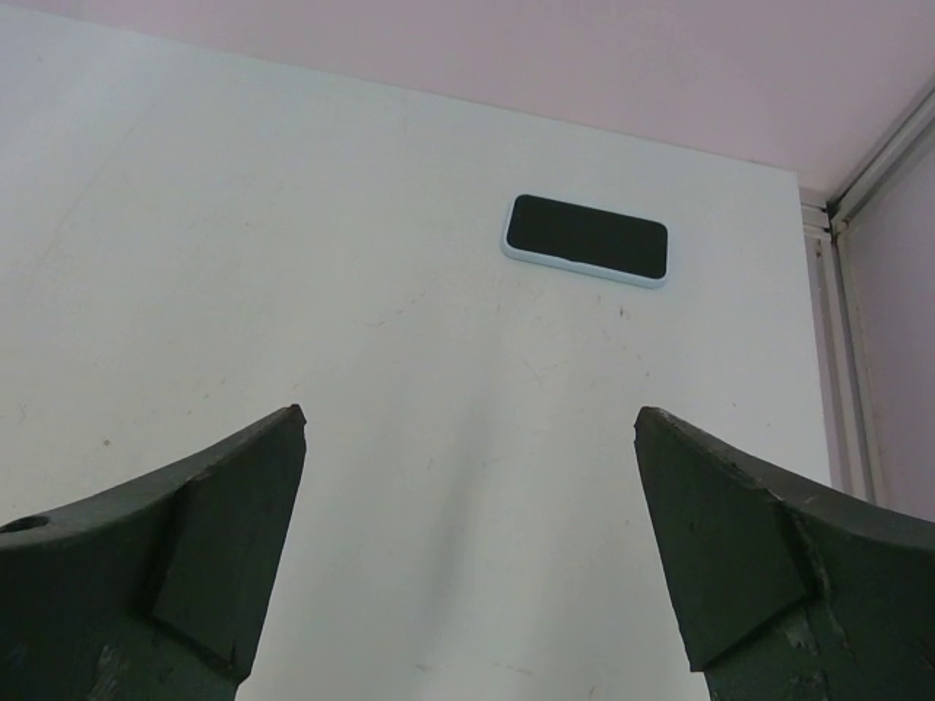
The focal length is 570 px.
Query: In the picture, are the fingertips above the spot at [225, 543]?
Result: Yes.
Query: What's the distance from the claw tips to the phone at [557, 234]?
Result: The fingertips are 39.3 centimeters from the phone at [557, 234].
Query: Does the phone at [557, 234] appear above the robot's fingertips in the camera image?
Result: Yes.
